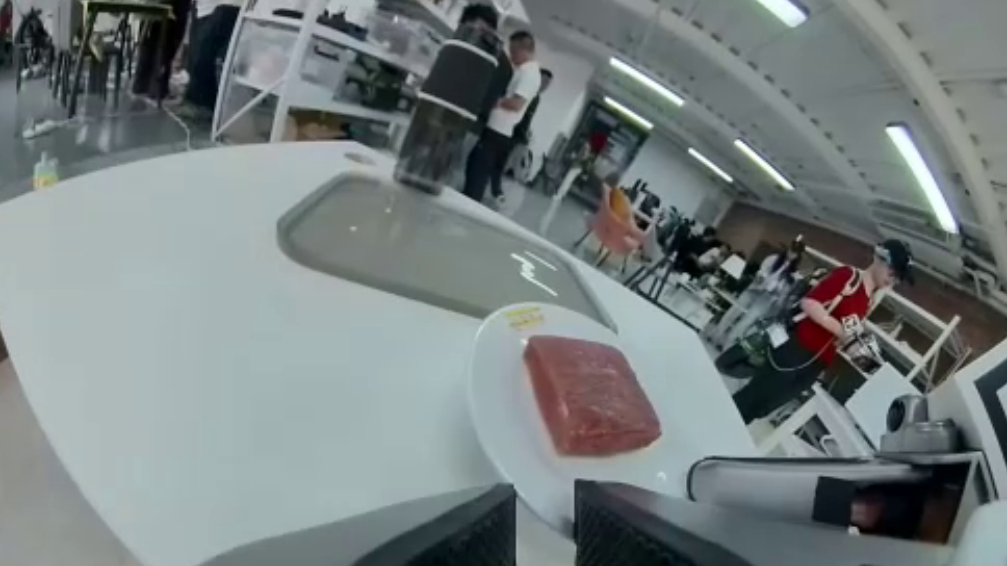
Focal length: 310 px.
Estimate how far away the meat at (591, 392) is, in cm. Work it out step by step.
Actual span: about 5.8 cm
Endpoints: (574, 340), (612, 455)
Span in pixels = sqrt((612 - 574)^2 + (455 - 340)^2) = 121 px
Distance = focal length * actual span / span in pixels = 310 * 5.8 / 121 = 14.9 cm
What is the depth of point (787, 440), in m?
1.05
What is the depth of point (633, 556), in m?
0.07
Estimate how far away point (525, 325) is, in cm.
16.2
